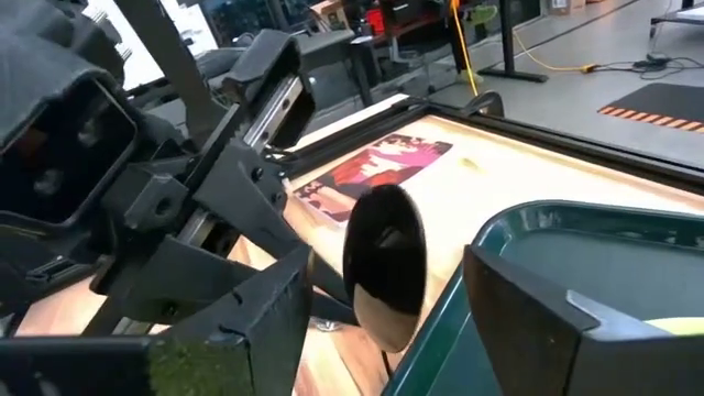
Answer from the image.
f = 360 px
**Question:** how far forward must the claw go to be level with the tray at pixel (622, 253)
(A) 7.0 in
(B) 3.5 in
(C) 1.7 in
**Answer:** (A)

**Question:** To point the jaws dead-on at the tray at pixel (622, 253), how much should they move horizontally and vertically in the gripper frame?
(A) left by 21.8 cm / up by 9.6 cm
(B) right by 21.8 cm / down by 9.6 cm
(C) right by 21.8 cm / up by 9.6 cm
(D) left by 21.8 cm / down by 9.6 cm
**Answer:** (B)

